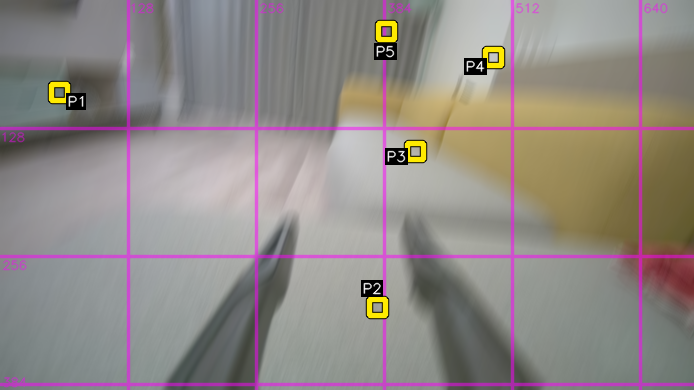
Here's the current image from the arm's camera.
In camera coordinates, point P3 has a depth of 1.13 metres.
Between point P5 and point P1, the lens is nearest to point P1.
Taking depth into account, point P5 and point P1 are 3.17 metres apart.
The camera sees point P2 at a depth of 0.25 metres.
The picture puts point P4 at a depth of 1.72 metres.
